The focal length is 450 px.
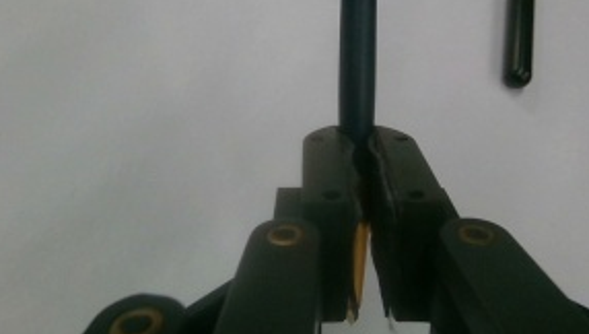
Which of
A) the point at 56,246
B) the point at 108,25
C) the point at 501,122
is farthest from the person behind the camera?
the point at 501,122

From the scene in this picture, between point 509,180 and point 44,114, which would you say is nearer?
point 44,114

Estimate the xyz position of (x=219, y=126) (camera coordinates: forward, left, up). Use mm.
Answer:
(168, 28, 15)

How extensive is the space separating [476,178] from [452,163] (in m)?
0.01

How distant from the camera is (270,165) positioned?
168 mm

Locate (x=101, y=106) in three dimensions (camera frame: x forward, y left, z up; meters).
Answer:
(0.162, 0.069, 0.022)

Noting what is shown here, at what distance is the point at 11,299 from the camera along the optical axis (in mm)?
141

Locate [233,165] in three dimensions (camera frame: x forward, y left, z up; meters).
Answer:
(0.165, 0.022, 0.001)

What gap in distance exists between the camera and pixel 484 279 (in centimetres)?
6.1

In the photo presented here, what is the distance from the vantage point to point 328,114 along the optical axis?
0.585 ft

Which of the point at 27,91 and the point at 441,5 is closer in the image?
the point at 27,91

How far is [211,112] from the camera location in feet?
0.56

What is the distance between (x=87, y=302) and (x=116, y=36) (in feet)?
0.31

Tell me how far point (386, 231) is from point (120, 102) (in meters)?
0.12

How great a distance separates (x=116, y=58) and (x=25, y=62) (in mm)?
30

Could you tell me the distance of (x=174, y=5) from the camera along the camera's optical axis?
0.18m

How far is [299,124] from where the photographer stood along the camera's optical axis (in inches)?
6.87

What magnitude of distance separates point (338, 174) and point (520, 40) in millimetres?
158

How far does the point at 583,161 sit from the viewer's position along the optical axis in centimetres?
19.6

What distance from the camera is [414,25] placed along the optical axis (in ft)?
0.65

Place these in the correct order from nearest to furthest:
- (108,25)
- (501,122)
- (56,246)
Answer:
(56,246), (108,25), (501,122)

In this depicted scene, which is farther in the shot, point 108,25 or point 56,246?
point 108,25
